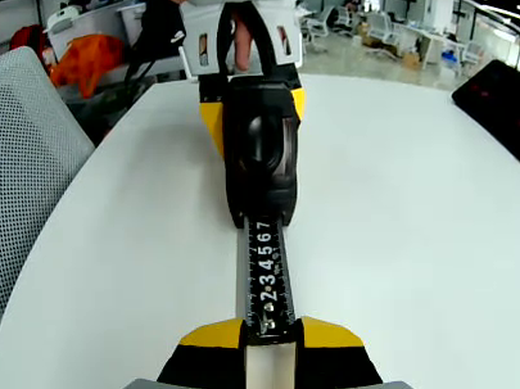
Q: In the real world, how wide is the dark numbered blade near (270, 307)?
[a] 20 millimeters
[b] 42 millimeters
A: a
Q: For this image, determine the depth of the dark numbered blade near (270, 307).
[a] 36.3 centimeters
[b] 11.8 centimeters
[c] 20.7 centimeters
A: b
